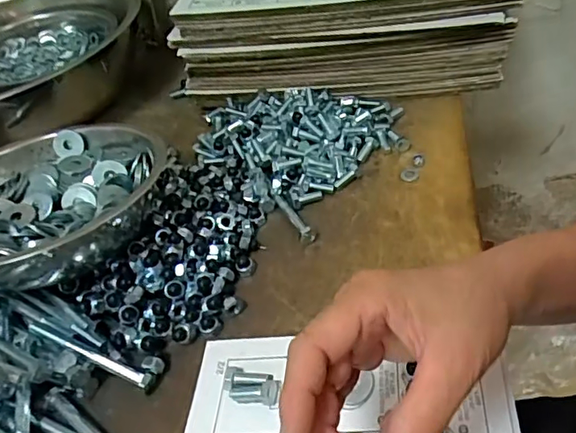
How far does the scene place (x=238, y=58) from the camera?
608mm

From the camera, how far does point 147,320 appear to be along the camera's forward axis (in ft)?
1.501

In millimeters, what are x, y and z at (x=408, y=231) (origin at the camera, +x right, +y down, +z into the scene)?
(113, 14, 474)

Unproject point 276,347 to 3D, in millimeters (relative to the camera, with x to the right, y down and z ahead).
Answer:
(-7, 102, 417)

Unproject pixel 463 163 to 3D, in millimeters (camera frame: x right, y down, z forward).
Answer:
(185, -56, 522)

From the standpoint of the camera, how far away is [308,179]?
1.759 ft

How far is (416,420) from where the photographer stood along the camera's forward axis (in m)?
0.213

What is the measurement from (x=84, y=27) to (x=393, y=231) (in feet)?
1.995

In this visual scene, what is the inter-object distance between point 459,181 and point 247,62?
0.936ft

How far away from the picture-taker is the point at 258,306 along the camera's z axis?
460mm

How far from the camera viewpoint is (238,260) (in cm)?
48.1

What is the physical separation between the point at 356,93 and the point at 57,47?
47.7cm

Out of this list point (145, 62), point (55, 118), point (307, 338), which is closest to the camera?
point (307, 338)

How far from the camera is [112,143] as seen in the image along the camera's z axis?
55.9 cm

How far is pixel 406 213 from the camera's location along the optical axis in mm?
490

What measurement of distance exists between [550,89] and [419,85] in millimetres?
414

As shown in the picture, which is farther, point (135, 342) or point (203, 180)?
point (203, 180)

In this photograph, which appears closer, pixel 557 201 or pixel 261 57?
pixel 261 57

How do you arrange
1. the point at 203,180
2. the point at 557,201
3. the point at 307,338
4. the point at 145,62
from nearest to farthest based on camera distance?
1. the point at 307,338
2. the point at 203,180
3. the point at 145,62
4. the point at 557,201

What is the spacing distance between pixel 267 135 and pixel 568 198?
0.779 meters

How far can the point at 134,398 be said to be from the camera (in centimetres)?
42.9

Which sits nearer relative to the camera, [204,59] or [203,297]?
[203,297]

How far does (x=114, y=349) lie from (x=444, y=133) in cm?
39.6
